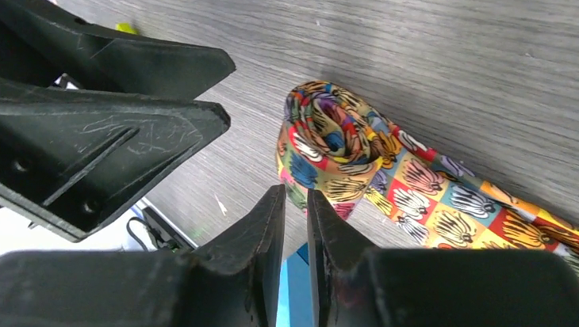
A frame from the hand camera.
Which sits closer to the camera, point (511, 159) or point (351, 89), in this frame? point (511, 159)
Which sits closer to the camera, point (475, 140) or point (215, 143), in this frame? point (475, 140)
Which sits closer to the camera, point (201, 51) or point (17, 181), in this frame? point (17, 181)
What distance is point (185, 304) from the camera at? 3.5cm
Roughly how far is point (511, 159) from point (351, 89) in the actual scene? 8.0cm
How far is point (201, 51) from point (17, 181)? 10.1cm
